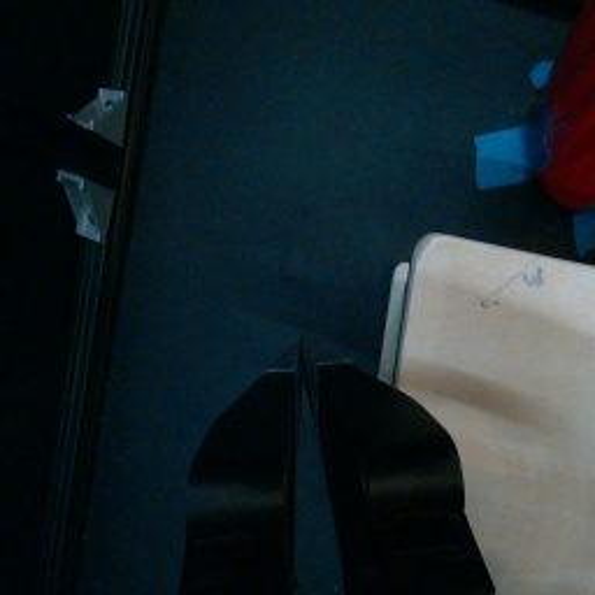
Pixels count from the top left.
How far away from the viewer does the spot at [428, 479] sit?
a) 1.7 in
b) 2.8 in

b

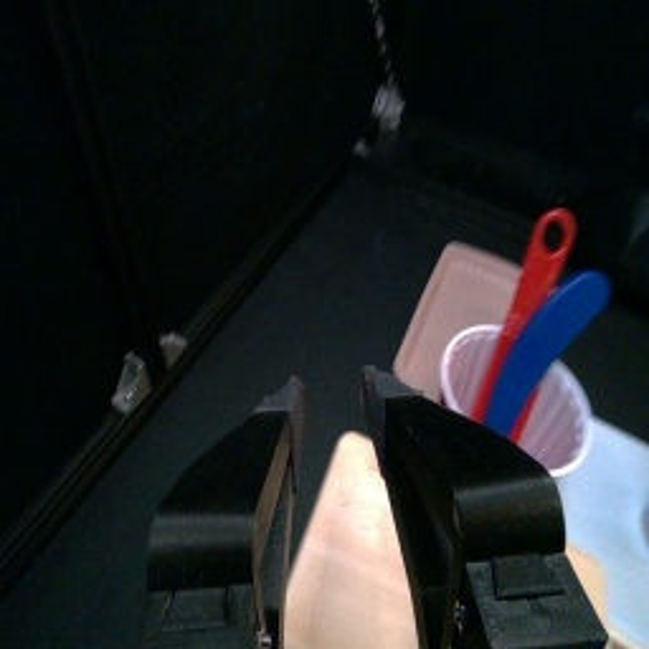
How far away from the viewer does the spot at [219, 503] sit?
a) 0.7 in
b) 6.0 in
c) 1.4 in
d) 2.9 in

d

